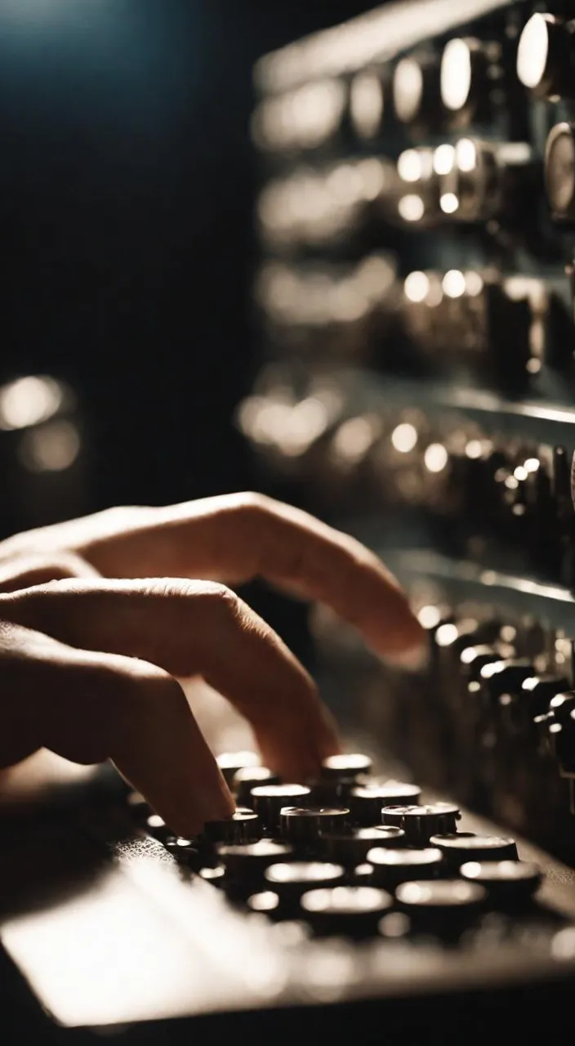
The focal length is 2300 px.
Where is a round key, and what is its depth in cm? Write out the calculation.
Position in the image: (346, 909)
Endpoints: (302, 910), (390, 907)
Span in pixels = sqrt((390 - 302)^2 + (910 - 907)^2) = 88 px
Real span ≈ 1.5 cm
Depth = focal length * real span / span in pixels = 2300 * 1.5 / 88 = 39.2 cm
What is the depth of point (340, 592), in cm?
55.0
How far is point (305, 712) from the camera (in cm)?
49.9
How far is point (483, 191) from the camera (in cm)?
52.6
